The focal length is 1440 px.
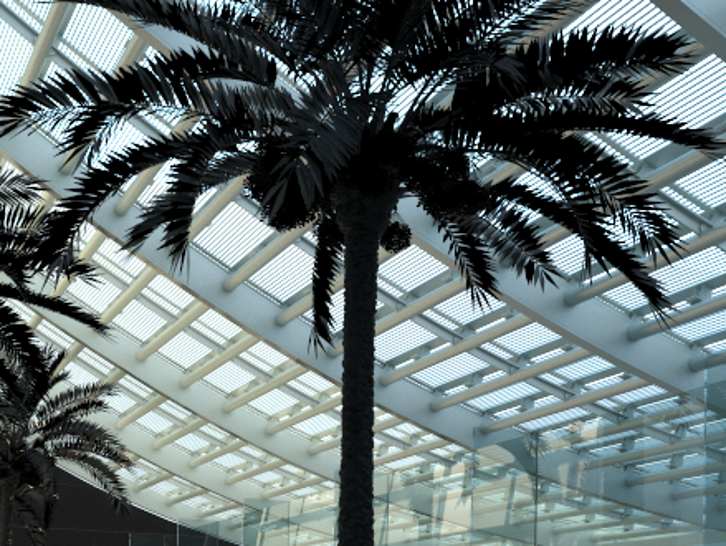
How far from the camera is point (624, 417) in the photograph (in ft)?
30.1

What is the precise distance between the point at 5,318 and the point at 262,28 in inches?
194

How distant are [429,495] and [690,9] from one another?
4332 millimetres

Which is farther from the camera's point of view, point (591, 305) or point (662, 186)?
point (591, 305)

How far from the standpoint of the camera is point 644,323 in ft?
57.6

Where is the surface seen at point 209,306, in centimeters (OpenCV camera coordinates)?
(-236, 55, 2264)

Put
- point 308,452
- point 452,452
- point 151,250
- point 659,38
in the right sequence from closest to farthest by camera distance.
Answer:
point 659,38, point 151,250, point 452,452, point 308,452

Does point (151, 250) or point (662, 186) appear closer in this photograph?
point (662, 186)

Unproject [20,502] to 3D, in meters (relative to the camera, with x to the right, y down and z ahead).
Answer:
(-8.60, 5.73, 36.34)

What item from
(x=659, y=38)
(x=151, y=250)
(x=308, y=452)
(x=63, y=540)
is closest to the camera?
(x=659, y=38)

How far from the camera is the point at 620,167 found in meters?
11.2

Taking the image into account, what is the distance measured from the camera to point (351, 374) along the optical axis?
10435 millimetres

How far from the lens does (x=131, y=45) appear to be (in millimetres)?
17668

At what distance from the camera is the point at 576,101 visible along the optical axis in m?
11.7

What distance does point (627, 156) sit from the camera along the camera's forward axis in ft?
49.0

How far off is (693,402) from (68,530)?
3300cm

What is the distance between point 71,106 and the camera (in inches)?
401

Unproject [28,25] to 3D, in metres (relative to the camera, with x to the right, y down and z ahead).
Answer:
(-4.16, -3.00, 19.28)

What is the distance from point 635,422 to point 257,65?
3.66 meters

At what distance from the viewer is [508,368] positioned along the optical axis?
20.7m

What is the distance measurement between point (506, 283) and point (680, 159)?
3.87 m

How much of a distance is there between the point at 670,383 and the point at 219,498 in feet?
70.3

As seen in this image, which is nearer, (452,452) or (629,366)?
(629,366)
